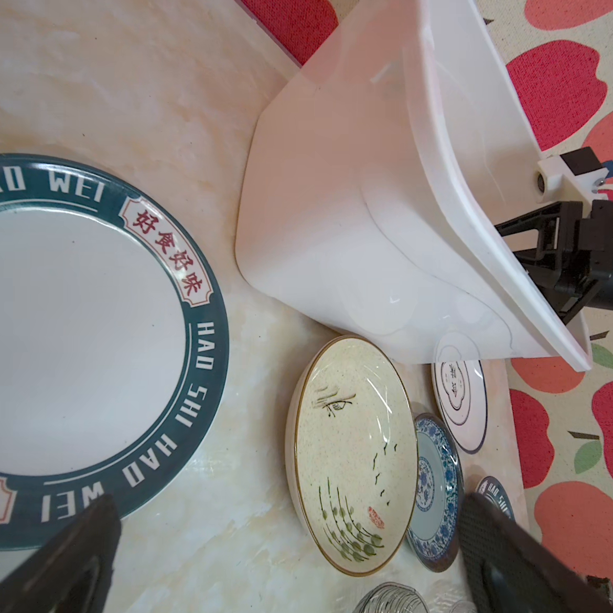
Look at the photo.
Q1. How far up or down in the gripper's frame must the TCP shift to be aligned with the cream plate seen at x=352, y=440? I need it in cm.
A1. 16.3 centimetres down

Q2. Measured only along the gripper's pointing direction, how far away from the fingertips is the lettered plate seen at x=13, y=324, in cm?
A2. approximately 9.0 centimetres

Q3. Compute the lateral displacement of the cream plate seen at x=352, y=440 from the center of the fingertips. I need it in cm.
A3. 5.7 centimetres right

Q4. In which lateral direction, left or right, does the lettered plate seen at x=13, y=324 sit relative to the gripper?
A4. left

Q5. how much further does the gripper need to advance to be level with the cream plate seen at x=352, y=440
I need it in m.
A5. approximately 0.179 metres

